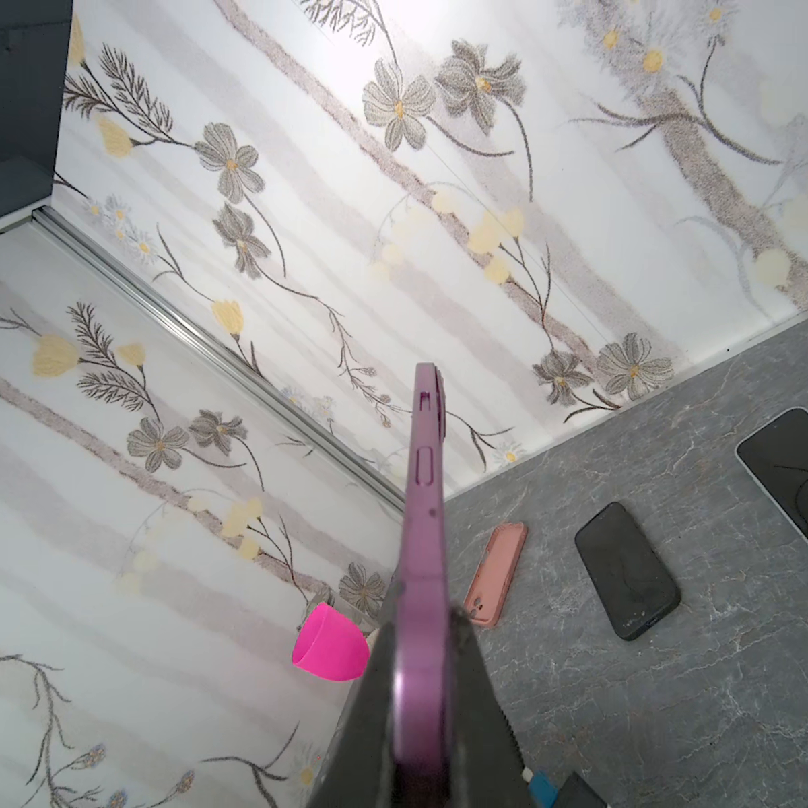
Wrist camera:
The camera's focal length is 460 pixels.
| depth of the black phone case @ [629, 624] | 45 cm |
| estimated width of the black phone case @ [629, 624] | 7 cm |
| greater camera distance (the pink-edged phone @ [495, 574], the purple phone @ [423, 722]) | the pink-edged phone |
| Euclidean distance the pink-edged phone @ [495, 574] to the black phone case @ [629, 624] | 25 cm |
